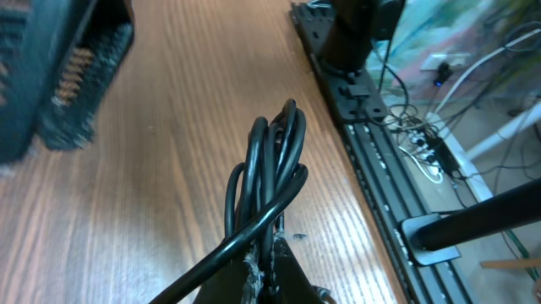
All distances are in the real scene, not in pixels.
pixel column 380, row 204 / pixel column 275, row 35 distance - 0.30 m
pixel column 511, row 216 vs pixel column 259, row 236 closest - Pixel column 259, row 236
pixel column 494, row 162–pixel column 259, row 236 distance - 1.92 m
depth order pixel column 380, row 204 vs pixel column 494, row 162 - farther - Pixel column 494, row 162
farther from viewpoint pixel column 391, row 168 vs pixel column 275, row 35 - Pixel column 275, row 35
